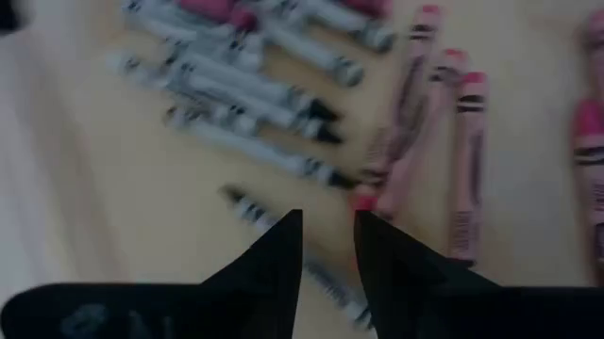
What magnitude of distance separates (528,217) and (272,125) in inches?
4.20

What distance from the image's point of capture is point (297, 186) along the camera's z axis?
13.1 cm

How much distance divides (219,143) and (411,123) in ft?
0.271

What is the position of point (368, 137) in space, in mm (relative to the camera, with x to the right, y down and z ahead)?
(26, -15, 126)

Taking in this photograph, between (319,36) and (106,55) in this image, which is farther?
(106,55)

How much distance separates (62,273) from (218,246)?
0.282 feet

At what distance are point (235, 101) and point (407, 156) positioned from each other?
76mm

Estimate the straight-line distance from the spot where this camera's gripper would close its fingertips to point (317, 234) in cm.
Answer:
1.9

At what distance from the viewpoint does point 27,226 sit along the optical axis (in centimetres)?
15.8

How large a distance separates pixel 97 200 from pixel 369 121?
0.448 ft

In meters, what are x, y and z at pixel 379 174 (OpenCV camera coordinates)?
(0.029, 0.001, 0.119)

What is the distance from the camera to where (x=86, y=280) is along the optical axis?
148mm

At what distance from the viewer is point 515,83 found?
0.117 meters

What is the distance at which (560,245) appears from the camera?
0.355 feet

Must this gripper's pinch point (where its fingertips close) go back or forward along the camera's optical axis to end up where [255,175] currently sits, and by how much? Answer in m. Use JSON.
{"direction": "forward", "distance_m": 0.025}

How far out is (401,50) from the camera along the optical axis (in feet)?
0.417

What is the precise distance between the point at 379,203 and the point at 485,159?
44 mm

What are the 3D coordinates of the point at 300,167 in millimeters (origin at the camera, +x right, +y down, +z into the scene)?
(-2, -2, 126)

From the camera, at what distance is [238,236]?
134mm

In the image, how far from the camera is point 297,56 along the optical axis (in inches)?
5.34

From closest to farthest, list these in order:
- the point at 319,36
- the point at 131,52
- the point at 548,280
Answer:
the point at 548,280 < the point at 319,36 < the point at 131,52

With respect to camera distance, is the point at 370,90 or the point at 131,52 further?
the point at 131,52

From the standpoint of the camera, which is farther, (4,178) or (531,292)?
(4,178)

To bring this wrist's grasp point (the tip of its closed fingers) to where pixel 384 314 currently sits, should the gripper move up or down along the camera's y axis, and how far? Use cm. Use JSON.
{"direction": "down", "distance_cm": 1.8}

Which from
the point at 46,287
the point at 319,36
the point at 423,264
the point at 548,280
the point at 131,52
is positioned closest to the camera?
the point at 46,287

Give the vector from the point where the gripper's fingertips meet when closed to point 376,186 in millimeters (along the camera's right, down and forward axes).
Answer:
(18, -13, 10)

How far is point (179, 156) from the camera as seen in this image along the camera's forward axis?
143 millimetres
